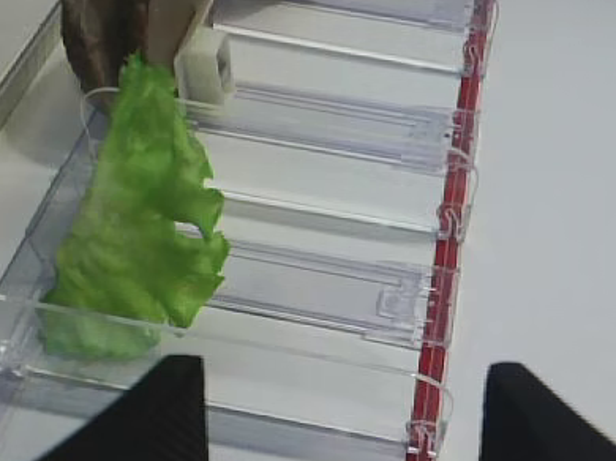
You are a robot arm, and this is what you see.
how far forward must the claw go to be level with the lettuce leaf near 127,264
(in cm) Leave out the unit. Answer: 16.3
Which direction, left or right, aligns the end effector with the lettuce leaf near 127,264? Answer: left
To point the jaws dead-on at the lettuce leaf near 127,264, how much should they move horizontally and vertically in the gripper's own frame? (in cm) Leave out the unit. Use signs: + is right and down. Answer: [-8.4, 4.7]
